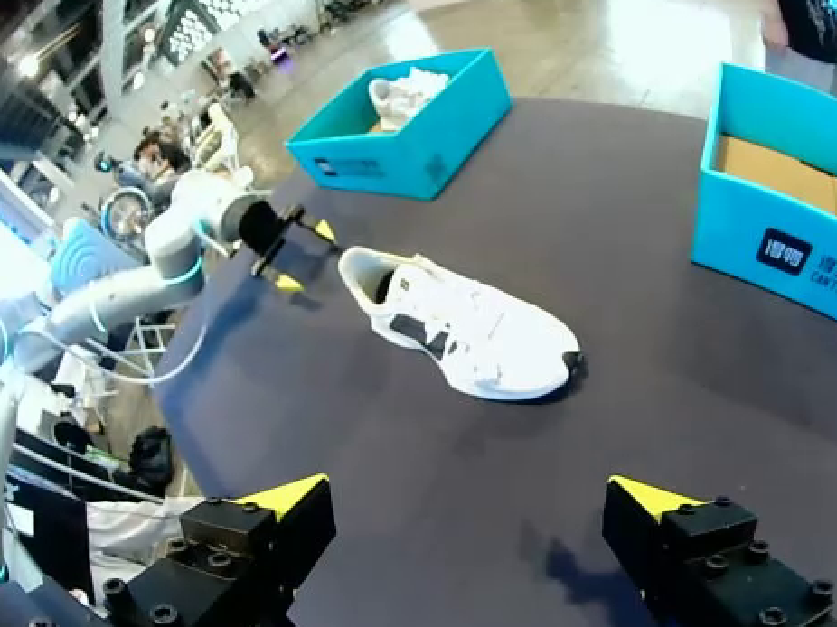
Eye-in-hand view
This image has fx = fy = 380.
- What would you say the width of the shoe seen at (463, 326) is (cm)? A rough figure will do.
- 10cm.
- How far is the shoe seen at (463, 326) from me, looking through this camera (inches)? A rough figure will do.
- 15in.
